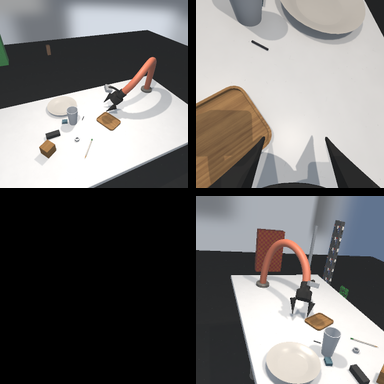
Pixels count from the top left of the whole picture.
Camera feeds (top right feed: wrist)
1. How far is the spot at <377, 172> from where the picture was taken?
19.5 cm
2. is the tray at pixel <213, 137> nearer to camera compared to the plate at pixel <327, 14>
yes
3. If I'm looking through this camera, how far away is the spot at <278, 28>?
25.3 cm
4. Along the viewing direction, how far away is the spot at <374, 15>?
173.6 cm
5. I need the actual distance from the spot at <278, 28> to the tray at pixel <213, 137>, not the on-screen one.
22.8 cm
6. Find the distance between the spot at <374, 148> and the camera.
20.6 cm
7. How far is it from the plate at pixel <327, 14> over to the spot at <374, 15>?
207.6 cm
